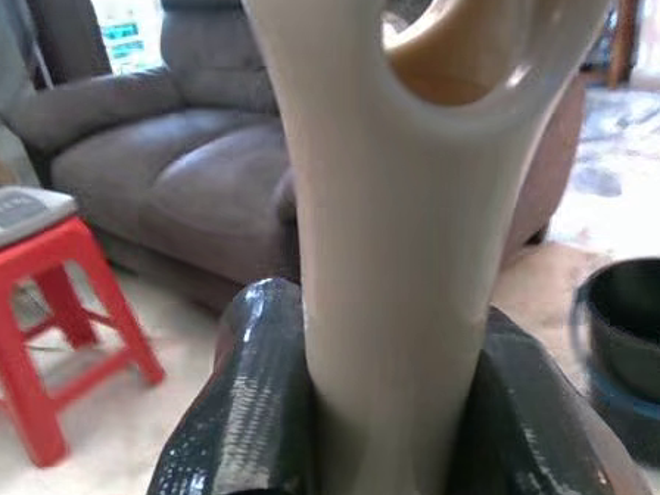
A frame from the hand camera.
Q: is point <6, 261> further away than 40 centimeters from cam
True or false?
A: true
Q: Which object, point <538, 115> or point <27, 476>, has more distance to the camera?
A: point <27, 476>
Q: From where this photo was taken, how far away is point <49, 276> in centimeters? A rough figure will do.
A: 130 centimeters
